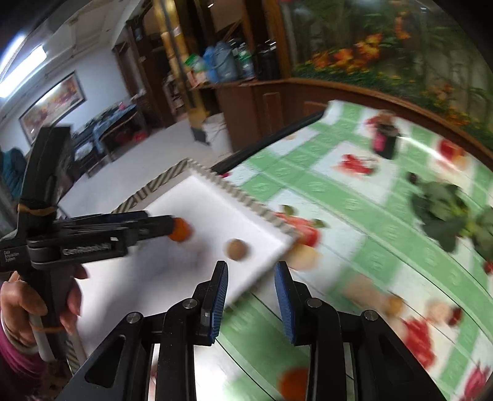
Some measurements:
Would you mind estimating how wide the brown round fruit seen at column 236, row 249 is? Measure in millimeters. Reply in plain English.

Edge to edge, the brown round fruit seen at column 236, row 249 spans 25 millimeters.

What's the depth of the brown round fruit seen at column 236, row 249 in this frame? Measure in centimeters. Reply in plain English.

Measured from the camera, the brown round fruit seen at column 236, row 249 is 19.9 centimeters away.

